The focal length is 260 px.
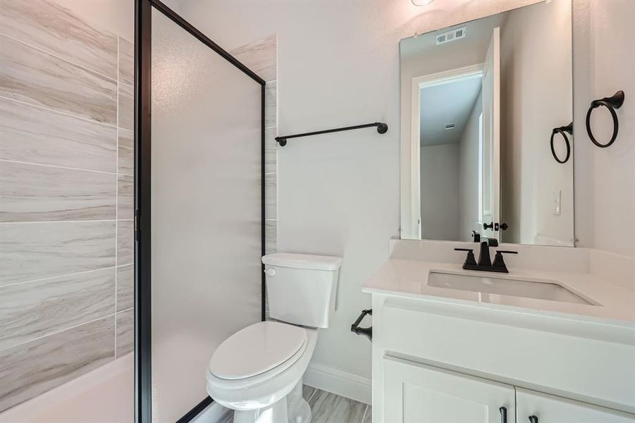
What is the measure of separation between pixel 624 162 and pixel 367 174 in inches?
35.8

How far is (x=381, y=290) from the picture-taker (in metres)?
0.76

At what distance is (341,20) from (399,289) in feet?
4.88

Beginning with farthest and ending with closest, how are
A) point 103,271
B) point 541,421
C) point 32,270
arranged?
point 103,271 → point 32,270 → point 541,421

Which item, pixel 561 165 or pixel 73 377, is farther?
pixel 73 377

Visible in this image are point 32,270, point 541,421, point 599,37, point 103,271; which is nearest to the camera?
point 541,421

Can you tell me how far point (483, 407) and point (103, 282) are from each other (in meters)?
1.79

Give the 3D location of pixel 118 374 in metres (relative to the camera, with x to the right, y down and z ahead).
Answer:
(-1.09, 0.89, 1.40)

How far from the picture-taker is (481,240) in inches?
44.8

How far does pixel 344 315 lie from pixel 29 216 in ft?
5.28

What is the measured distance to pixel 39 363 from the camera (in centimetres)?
120

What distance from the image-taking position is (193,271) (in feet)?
4.00

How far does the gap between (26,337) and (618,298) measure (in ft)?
7.33

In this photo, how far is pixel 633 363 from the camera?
0.54 m

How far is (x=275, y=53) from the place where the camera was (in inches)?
64.6

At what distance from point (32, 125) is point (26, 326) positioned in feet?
3.04

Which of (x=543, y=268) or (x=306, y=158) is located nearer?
(x=543, y=268)

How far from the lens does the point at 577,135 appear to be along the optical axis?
1014mm

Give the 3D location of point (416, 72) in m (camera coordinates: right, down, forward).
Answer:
(0.49, -0.69, 1.28)

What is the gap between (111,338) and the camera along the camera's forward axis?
144cm

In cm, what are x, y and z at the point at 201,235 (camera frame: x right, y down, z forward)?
(-57, 12, 126)

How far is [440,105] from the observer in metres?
1.25
